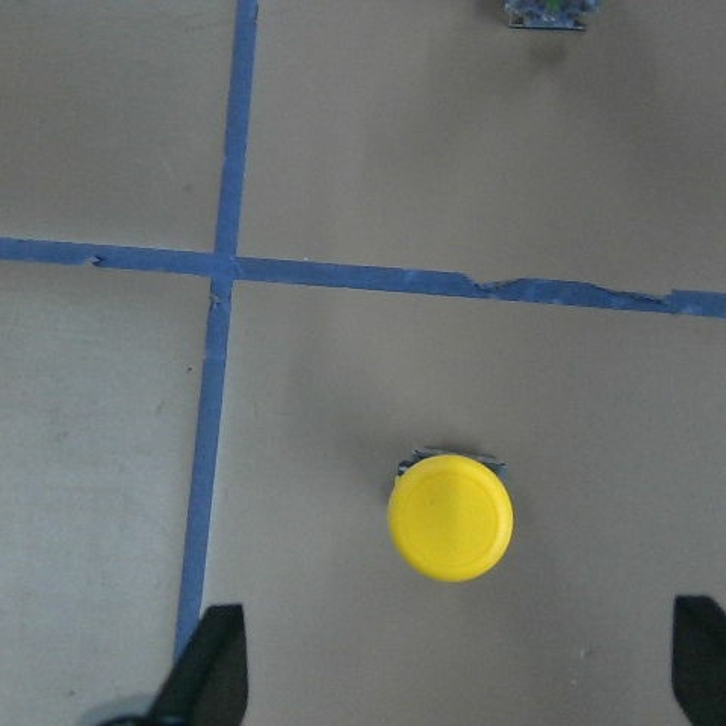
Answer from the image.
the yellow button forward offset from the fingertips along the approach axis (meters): 0.09
